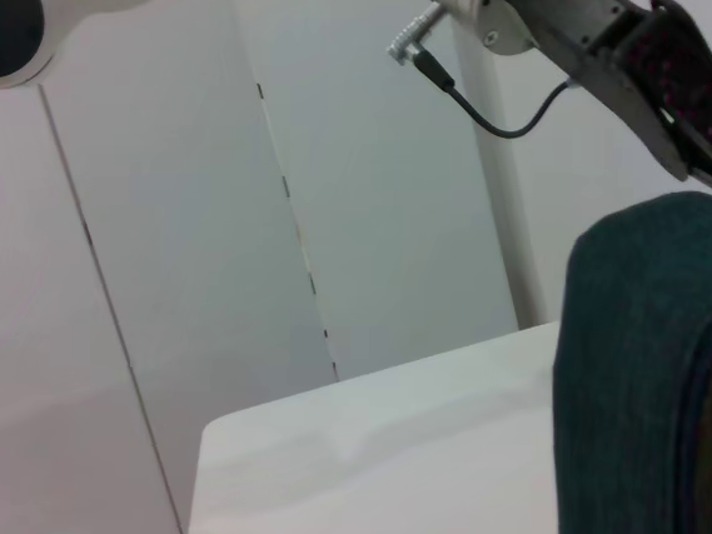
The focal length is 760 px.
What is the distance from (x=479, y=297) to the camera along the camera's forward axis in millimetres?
1585

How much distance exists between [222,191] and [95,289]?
1.057ft

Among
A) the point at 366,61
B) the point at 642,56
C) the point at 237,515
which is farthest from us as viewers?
the point at 366,61

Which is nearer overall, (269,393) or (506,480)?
(506,480)

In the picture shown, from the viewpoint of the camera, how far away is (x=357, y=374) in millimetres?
1631

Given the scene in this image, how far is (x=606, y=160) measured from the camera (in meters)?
1.046

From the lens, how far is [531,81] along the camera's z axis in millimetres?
1266

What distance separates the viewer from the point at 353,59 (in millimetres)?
1512

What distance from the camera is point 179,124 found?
1.548 metres

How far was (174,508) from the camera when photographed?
5.357 ft

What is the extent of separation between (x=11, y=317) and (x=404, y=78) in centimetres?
91.8

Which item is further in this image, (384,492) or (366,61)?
(366,61)

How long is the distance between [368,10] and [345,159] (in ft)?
0.958

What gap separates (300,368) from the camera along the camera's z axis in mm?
1622

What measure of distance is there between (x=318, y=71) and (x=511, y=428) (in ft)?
3.673

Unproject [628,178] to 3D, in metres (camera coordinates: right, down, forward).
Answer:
(0.356, -0.116, 0.987)

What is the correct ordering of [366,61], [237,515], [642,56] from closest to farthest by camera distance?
[642,56] → [237,515] → [366,61]

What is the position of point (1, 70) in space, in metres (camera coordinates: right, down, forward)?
(-0.185, -0.103, 0.405)

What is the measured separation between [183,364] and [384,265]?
469 mm

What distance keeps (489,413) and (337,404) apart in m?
0.150

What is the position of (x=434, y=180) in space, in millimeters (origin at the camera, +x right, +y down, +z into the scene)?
(161, -176, 1539)

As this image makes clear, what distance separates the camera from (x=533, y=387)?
614mm
